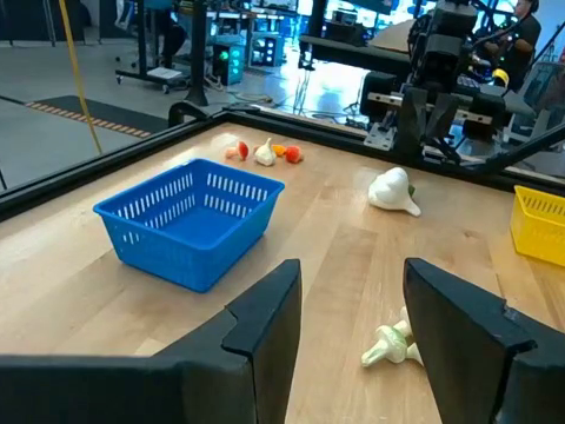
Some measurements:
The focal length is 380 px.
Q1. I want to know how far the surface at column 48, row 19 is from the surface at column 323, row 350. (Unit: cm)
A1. I'd say 607 cm.

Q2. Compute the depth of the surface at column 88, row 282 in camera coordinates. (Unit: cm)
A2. Its depth is about 33 cm.

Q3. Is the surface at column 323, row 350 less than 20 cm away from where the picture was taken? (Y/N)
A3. N

